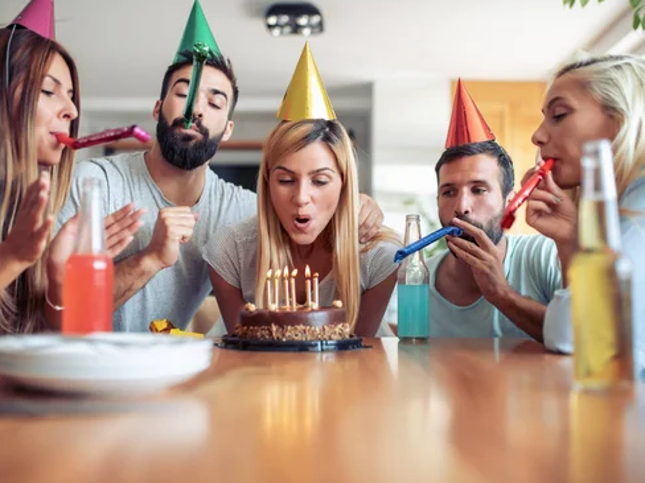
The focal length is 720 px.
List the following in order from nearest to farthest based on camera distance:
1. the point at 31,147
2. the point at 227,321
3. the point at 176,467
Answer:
the point at 176,467 < the point at 31,147 < the point at 227,321

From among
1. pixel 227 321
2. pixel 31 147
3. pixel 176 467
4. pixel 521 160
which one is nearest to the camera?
pixel 176 467

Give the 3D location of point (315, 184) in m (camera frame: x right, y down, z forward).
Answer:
(-0.02, -0.16, 2.01)

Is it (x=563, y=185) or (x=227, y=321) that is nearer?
(x=563, y=185)

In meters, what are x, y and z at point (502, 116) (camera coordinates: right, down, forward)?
(1.50, -1.04, 6.04)

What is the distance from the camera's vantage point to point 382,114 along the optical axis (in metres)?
6.15

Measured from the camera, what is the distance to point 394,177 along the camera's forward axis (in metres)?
6.12

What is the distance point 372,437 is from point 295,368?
0.47 m

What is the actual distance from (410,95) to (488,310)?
14.2 feet

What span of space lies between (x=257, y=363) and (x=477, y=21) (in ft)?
13.3

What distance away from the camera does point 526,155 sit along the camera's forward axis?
6.05 metres

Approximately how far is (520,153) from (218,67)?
418 centimetres

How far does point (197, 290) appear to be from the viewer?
2.33 meters

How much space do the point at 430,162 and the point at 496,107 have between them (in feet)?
2.31

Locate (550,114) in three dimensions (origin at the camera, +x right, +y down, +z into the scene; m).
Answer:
(0.52, -0.29, 1.67)

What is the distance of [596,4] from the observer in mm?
4398

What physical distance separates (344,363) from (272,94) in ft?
18.9

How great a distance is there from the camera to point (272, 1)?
4358 millimetres

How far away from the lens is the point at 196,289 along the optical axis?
91.5 inches

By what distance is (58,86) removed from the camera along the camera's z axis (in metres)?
1.67

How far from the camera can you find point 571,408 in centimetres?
71

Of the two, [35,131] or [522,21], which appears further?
[522,21]

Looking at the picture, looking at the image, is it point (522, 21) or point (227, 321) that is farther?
point (522, 21)
